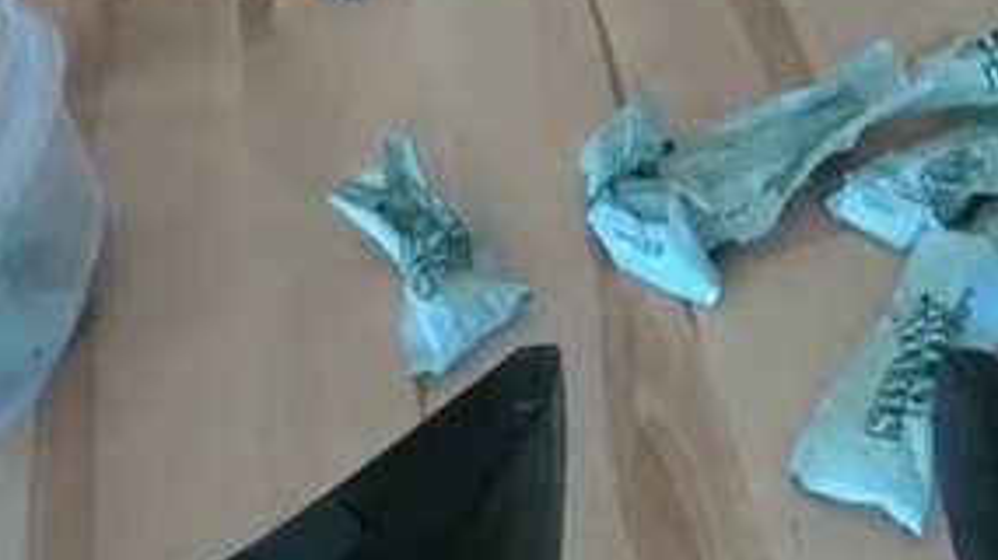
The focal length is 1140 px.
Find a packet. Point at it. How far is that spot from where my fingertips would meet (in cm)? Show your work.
Where the fingertips would meet: pixel (756, 399), depth ≈ 11.0 cm
Packet: pixel (964, 299), depth ≈ 21.7 cm
Ahead = object depth - fingertip depth = 21.7 - 11.0 = 10.7 cm
Right of the fingertips ≈ 5.0 cm
Down from the fingertips ≈ 0.0 cm
Total distance = sqrt(ahead^2 + right^2 + down^2) = sqrt(10.7^2 + 5.0^2 + 0.0^2) = 11.8 cm
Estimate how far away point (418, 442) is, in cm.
8.3
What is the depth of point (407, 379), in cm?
22.2
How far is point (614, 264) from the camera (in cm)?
23.6
